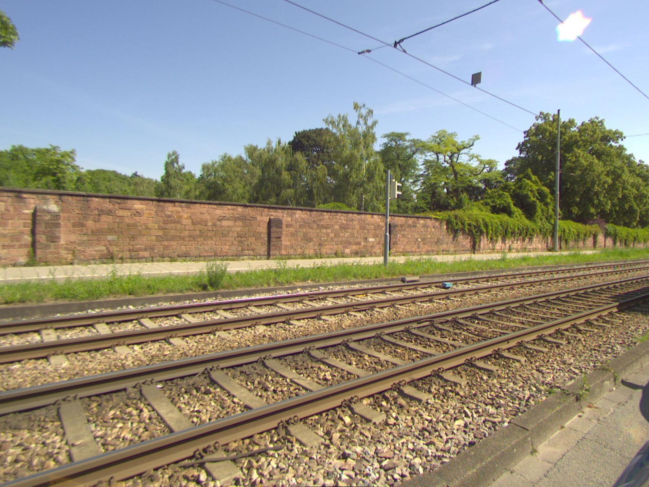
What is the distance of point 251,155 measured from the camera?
6589cm

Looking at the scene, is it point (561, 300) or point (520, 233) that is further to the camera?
point (520, 233)

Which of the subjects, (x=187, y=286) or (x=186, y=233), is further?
(x=186, y=233)

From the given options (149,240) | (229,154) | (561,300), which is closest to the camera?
(561,300)

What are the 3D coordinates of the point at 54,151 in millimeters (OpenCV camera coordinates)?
(-41135, -13518, 62911)

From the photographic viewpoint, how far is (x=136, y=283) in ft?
26.8

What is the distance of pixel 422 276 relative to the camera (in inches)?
496

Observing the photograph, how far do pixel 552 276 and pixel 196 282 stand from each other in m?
13.2

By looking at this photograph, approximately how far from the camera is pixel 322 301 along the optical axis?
8.82m

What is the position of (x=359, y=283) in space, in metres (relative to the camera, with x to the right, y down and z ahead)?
(0.94, 1.04, 10.83)

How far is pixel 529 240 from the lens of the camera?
3057 cm

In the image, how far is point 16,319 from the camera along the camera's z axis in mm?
6447

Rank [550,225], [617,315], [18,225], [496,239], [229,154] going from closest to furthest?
[617,315]
[18,225]
[496,239]
[550,225]
[229,154]

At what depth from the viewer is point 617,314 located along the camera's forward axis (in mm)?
7745

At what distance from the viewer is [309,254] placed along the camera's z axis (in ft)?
56.3

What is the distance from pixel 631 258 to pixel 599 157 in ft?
113

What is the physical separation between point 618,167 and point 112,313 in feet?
179

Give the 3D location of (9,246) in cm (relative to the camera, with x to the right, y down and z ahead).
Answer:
(-844, 9, 1113)

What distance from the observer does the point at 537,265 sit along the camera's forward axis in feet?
57.7

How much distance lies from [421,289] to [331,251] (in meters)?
7.67

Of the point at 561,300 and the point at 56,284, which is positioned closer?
the point at 56,284

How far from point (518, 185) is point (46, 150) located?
66278mm

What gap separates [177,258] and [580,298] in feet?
39.7
